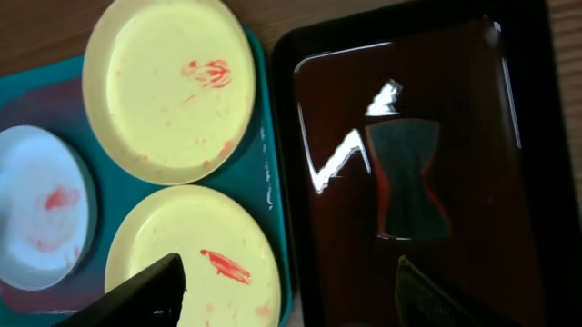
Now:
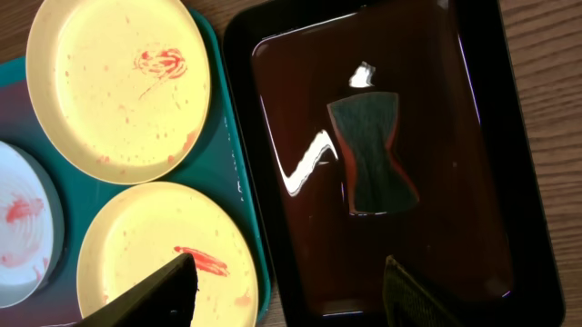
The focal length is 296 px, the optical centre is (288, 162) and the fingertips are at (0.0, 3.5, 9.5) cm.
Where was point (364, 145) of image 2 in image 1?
[400, 170]
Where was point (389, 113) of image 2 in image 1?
[429, 141]
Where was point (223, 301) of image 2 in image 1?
[243, 308]
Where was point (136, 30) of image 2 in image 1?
[187, 40]
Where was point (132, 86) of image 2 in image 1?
[177, 91]
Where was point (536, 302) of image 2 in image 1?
out of view
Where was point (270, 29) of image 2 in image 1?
[315, 48]
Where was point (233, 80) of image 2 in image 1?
[276, 94]
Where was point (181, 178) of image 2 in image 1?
[215, 184]
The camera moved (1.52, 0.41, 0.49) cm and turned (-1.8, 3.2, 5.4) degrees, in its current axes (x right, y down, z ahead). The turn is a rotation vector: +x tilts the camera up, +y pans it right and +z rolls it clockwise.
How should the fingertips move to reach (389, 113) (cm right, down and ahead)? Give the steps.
In image 1: (429, 141)
Lens distortion: small
Without the rotation = (429, 141) rotated by (1.8, -3.2, -5.4) degrees = (407, 120)
Disparity in x = 407 - 389 = 18 px
Pixels from centre = 407 - 288 = 119 px
Depth = (focal length * move right - pixels from centre * move ahead) / disparity = (296 * 1.52 - 119 * 0.49) / 18 = (449.92 - 58.31) / 18 = 391.61 / 18 = 21.8 cm
Right of the camera = (x - centre x) * depth / focal length = (389 - 288) * 21.8 / 296 = 7.4 cm
Down from the camera = (y - centre y) * depth / focal length = (113 - 162) * 21.8 / 296 = -3.6 cm
From the fingertips = (right, down, depth) - fingertips = (7.4, -3.6, 21.8) - (0.0, 3.5, 9.5) = (7.4, -7.1, 12.3) cm
Would closing now pinch that exact spot? no
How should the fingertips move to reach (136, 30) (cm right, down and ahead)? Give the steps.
In image 1: (187, 40)
Lens distortion: small
Without the rotation = (187, 40) rotated by (1.8, -3.2, -5.4) degrees = (155, 37)
Disparity in x = 155 - 136 = 19 px
Pixels from centre = 155 - 288 = -133 px
Depth = (focal length * move right - pixels from centre * move ahead) / disparity = (296 * 1.52 - (-133) * 0.49) / 19 = (449.92 - (-65.17)) / 19 = 515.09 / 19 = 27.1 cm
Right of the camera = (x - centre x) * depth / focal length = (136 - 288) * 27.1 / 296 = -13.9 cm
Down from the camera = (y - centre y) * depth / focal length = (30 - 162) * 27.1 / 296 = -12.1 cm
From the fingertips = (right, down, depth) - fingertips = (-13.9, -12.1, 27.1) - (0.0, 3.5, 9.5) = (-13.9, -15.6, 17.6) cm
Would closing now pinch that exact spot? no
